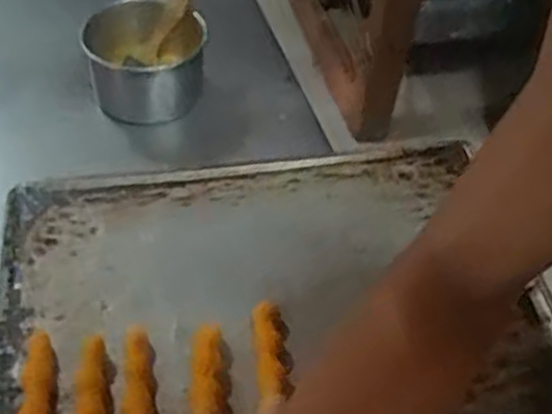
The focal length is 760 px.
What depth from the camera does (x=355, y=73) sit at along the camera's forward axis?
82.45 inches

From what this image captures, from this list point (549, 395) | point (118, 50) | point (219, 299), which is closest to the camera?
point (549, 395)

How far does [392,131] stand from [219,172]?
1551 millimetres

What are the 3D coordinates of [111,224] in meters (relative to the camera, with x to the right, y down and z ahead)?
(-0.156, 0.017, 0.706)

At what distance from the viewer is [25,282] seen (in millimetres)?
649

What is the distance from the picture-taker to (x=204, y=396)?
0.556 m

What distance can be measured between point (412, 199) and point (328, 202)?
0.078 meters

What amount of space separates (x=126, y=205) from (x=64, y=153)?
0.161 m

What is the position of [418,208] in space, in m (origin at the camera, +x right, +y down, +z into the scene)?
(0.131, 0.002, 0.714)

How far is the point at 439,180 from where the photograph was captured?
72.9 centimetres

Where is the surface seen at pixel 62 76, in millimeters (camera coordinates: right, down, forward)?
(-269, -164, 953)

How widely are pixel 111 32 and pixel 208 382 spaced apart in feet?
1.483

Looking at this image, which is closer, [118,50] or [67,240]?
[67,240]

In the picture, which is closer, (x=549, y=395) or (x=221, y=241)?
(x=549, y=395)

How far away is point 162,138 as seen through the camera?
2.829ft

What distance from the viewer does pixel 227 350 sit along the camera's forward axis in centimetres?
58.7

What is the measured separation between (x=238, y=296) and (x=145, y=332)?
0.092m

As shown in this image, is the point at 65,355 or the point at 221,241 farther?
the point at 221,241

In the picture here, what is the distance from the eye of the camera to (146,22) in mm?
877

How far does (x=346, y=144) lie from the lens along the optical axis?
232.2 centimetres

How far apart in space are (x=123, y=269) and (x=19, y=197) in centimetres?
14.7

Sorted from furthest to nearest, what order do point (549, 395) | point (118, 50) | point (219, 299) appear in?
point (118, 50) → point (219, 299) → point (549, 395)

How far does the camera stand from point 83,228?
70.0 cm
